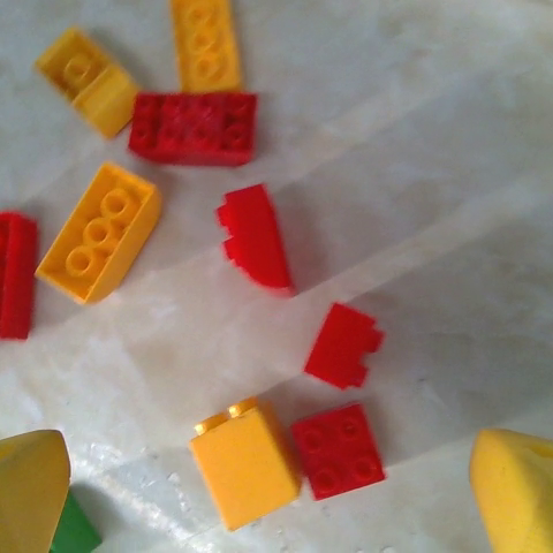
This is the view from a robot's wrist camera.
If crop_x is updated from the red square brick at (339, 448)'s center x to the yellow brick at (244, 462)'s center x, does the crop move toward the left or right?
Left.

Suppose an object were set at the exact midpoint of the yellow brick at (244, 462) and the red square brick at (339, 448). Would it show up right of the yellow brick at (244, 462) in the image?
Yes.

